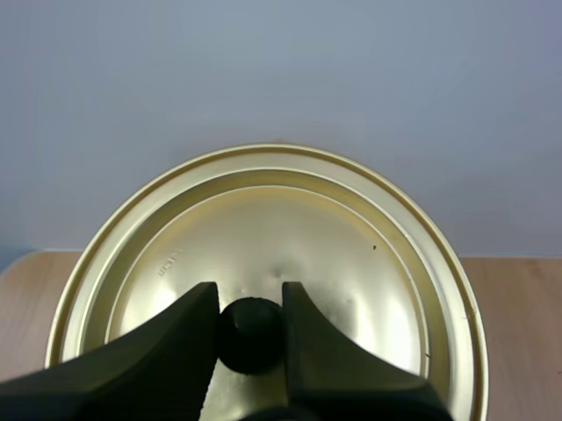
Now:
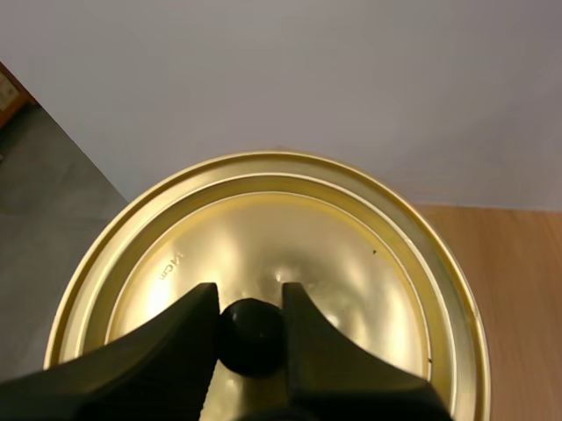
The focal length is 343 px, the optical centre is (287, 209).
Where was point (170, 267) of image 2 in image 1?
moved
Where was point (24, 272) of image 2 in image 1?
out of view
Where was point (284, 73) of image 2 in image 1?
[117, 90]
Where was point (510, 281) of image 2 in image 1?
[543, 394]
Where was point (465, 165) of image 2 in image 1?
[474, 219]
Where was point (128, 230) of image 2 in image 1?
moved
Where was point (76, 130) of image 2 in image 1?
out of view
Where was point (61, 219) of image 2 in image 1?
out of view
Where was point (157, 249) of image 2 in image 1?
moved
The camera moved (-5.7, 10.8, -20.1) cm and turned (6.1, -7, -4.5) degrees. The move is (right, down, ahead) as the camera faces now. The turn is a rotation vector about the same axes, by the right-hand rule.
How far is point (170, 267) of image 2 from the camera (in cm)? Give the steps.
In image 1: it moved, so can't triangulate
Depth by eye ≈ 15.7 cm
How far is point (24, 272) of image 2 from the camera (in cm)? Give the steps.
In image 1: out of view, so can't triangulate
Depth by eye ≈ 140.9 cm
